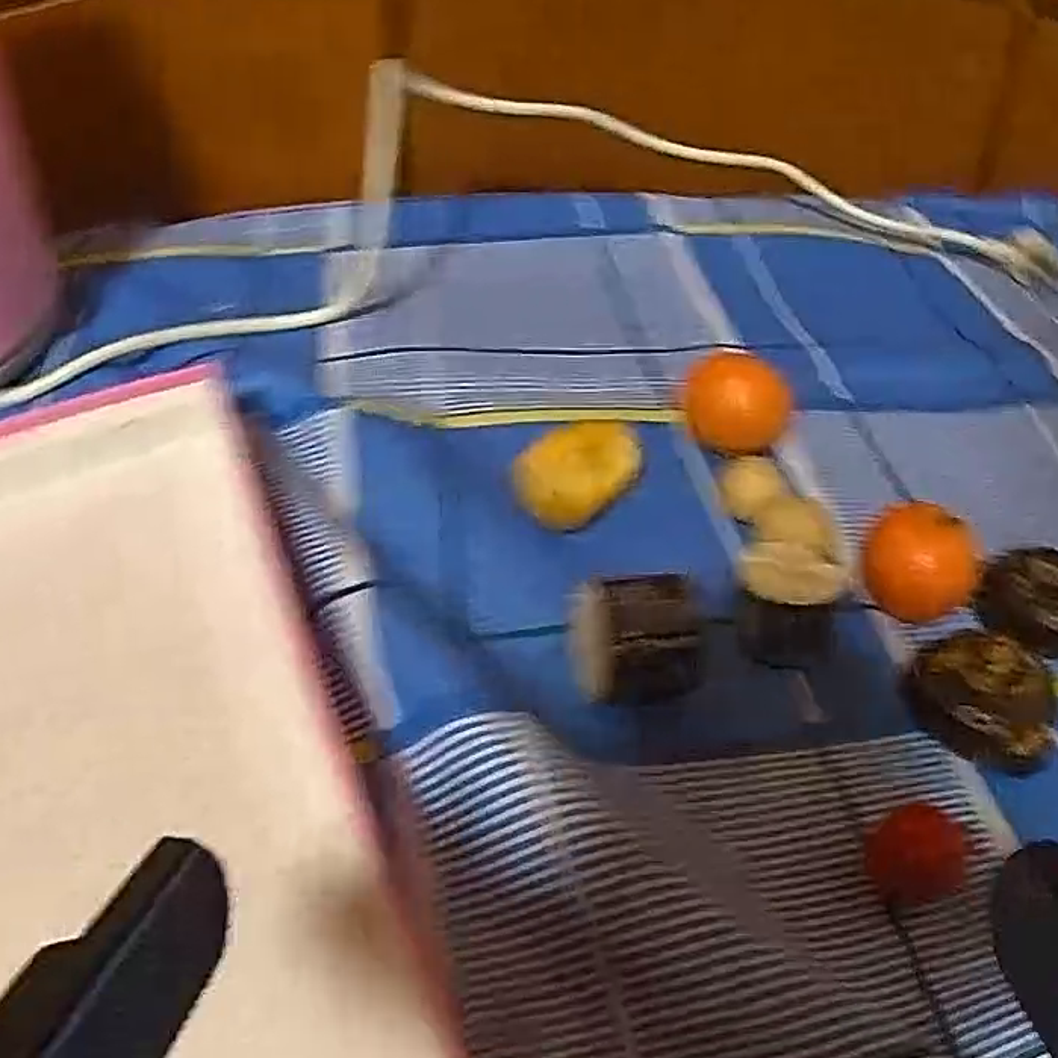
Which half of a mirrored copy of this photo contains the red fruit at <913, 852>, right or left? left
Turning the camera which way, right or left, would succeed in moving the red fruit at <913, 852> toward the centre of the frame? right
